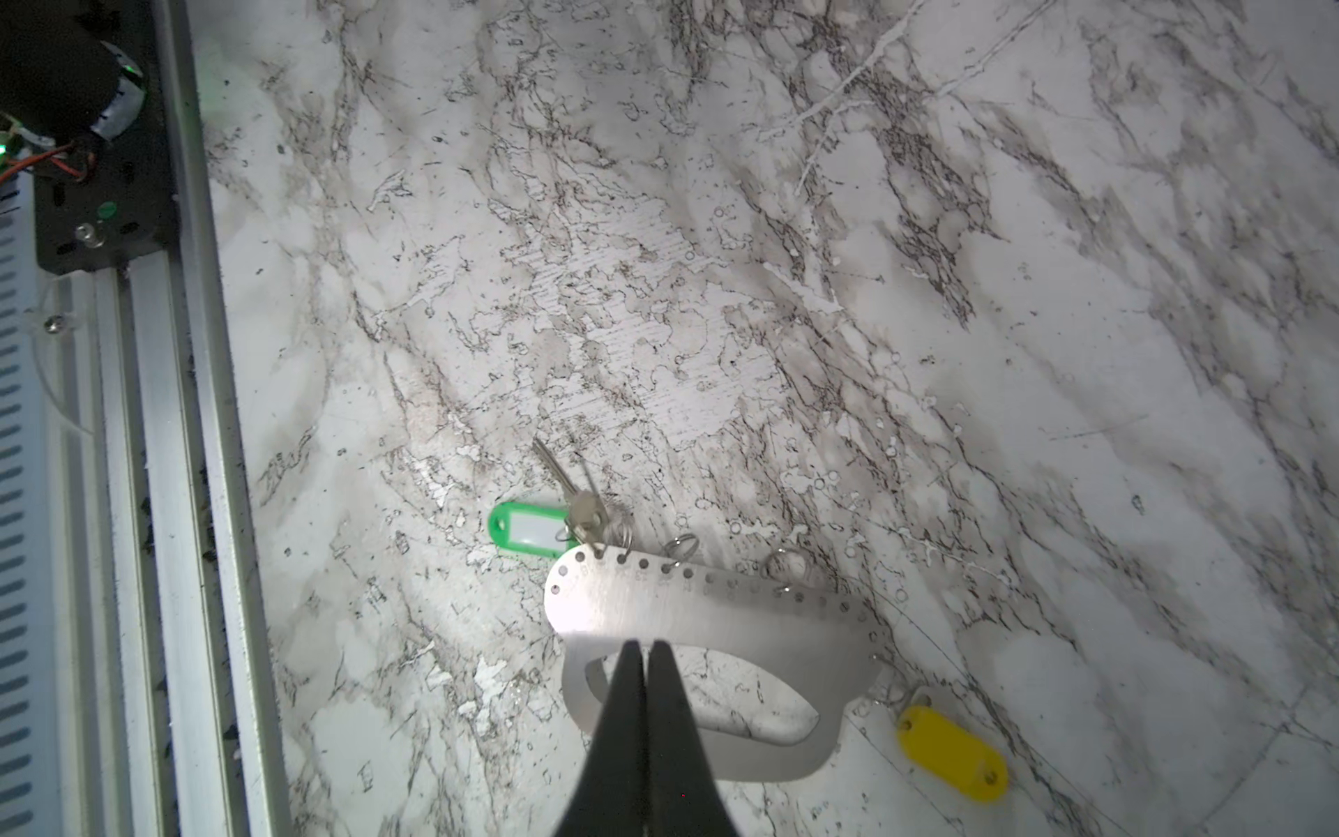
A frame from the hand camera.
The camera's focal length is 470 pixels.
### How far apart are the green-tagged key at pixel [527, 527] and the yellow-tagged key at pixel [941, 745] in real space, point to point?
20.2 cm

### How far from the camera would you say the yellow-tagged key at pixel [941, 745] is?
20.0 cm

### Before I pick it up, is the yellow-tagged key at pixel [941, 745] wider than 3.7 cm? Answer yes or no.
no

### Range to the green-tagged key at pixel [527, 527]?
22.2 cm

